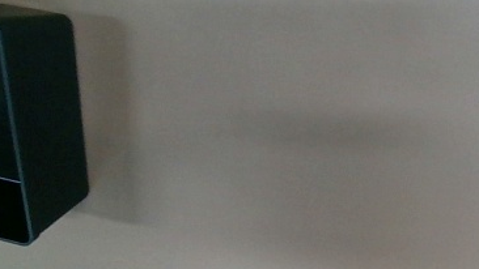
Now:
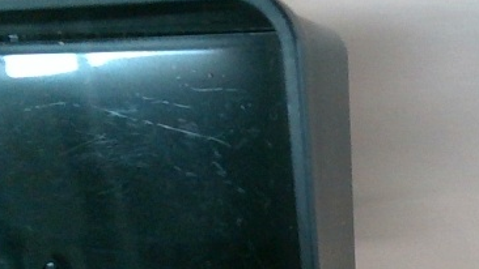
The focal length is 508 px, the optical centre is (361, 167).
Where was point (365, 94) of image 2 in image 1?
out of view
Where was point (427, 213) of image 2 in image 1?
[438, 56]
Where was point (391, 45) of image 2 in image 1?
out of view
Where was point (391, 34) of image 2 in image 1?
out of view
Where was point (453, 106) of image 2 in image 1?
out of view
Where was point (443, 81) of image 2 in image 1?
out of view
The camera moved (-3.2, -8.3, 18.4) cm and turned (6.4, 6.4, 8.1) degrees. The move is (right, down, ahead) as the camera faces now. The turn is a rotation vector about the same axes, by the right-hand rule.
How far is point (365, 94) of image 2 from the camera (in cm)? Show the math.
Match in image 1: out of view, so can't triangulate
Estimated depth: about 28.2 cm
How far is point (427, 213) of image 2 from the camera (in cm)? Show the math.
Match in image 1: (438, 56)
Lens distortion: small
Without the rotation = (438, 56) rotated by (-6.4, -6.4, -8.1) degrees = (368, 109)
Shift in y = 109 - 213 = -104 px
Pixels from centre = 109 - 167 = -58 px
Depth = (focal length * move down - pixels from centre * move ahead) / shift = (508 * (-8.3) - (-58) * 18.4) / (-104) = (-4216.4 - (-1067.2)) / (-104) = -3149.2 / (-104) = 30.3 cm
